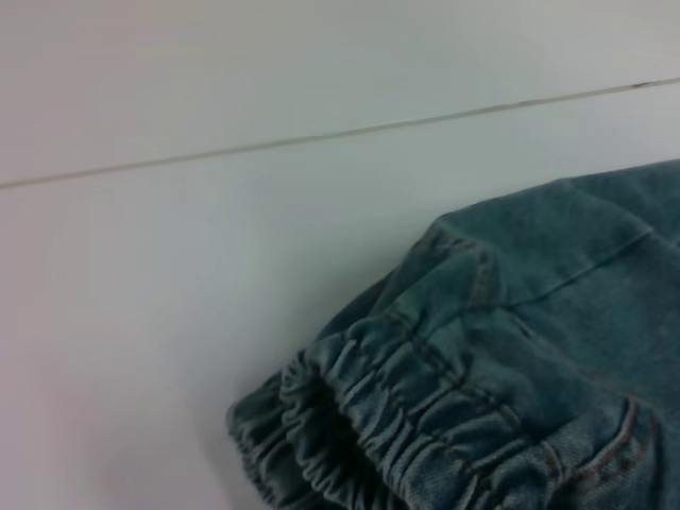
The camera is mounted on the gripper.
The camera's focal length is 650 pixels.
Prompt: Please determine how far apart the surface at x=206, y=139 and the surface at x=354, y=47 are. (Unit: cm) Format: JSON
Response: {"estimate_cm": 14.1}

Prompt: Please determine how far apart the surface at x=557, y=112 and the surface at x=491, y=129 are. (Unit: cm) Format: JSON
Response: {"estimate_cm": 5.7}

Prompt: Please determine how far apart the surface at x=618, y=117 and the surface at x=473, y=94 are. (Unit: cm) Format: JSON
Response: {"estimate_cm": 10.0}

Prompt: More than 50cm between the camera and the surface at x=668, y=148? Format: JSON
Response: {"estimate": false}

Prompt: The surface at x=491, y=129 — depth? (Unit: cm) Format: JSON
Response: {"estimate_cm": 39.7}

